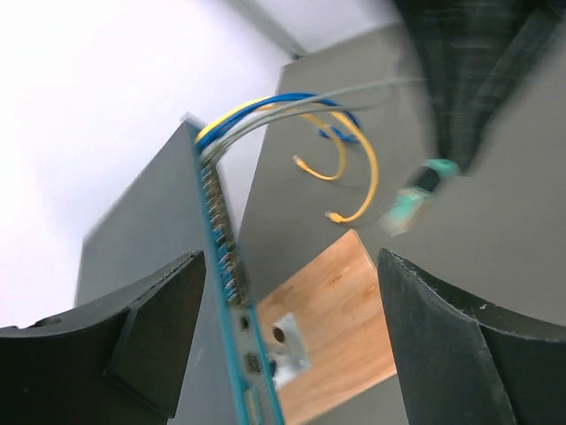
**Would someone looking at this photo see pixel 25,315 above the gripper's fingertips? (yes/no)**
No

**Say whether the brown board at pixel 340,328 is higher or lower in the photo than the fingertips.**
Lower

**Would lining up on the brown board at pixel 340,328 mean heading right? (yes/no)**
Yes

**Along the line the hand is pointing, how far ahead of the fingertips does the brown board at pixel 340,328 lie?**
About 12.7cm

